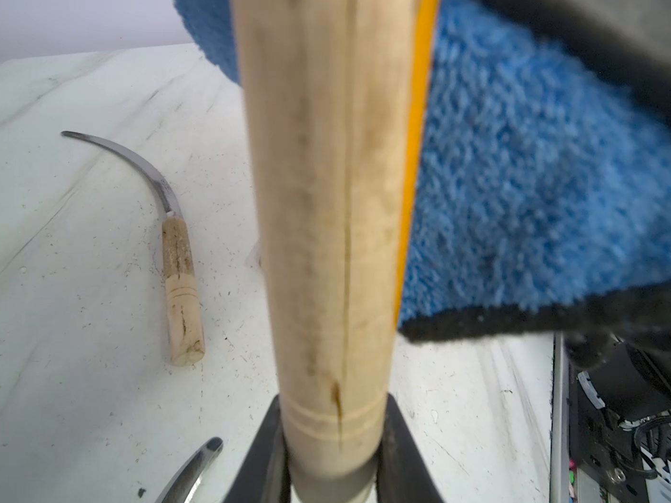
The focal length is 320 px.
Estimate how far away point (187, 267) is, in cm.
26.6
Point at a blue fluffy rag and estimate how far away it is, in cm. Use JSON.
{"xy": [568, 202], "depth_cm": 4.7}
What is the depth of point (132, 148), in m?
0.361
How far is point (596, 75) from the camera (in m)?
0.044
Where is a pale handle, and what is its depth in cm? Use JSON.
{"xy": [184, 316], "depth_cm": 23.6}
